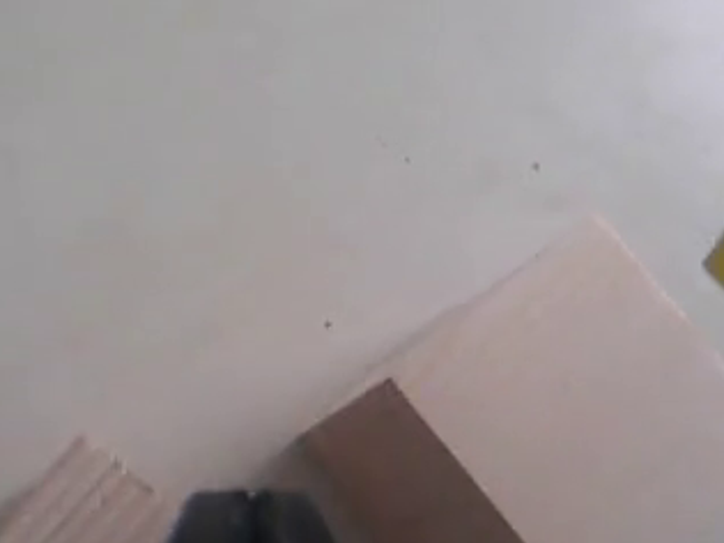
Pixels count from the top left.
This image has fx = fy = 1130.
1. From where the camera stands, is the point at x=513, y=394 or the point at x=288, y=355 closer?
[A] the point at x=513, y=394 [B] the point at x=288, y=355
A
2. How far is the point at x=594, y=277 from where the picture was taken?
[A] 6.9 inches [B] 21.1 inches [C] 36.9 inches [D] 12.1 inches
D
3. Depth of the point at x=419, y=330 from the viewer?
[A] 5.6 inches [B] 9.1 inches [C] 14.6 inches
C
